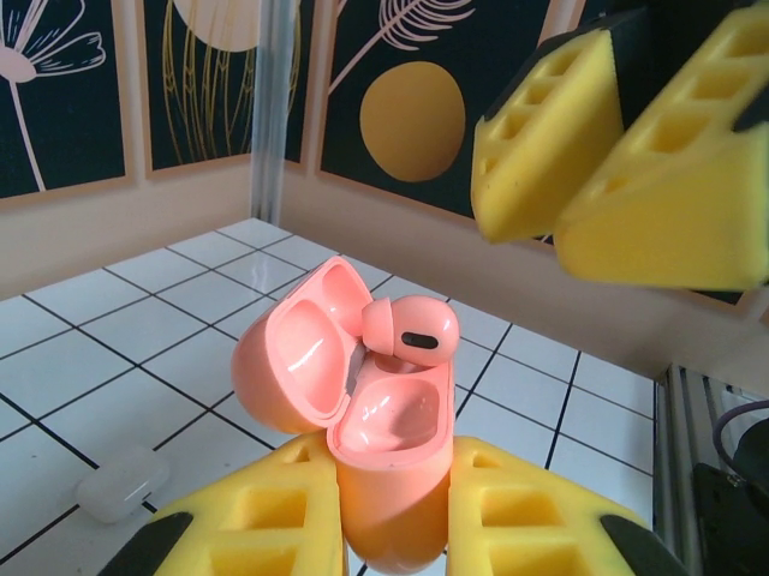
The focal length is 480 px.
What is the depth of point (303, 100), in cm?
80.2
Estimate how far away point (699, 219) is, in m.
0.09
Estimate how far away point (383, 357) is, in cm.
10.2
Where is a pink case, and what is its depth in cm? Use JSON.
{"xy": [397, 420], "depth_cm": 8.7}
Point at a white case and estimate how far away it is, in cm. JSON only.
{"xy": [121, 484], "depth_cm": 35.1}
